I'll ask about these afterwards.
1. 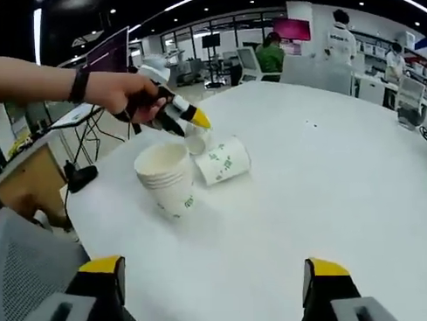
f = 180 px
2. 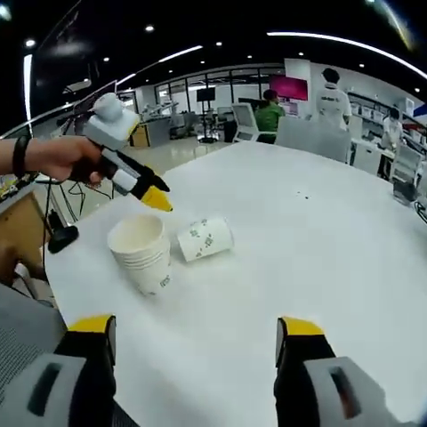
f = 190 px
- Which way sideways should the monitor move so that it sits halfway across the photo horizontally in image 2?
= left
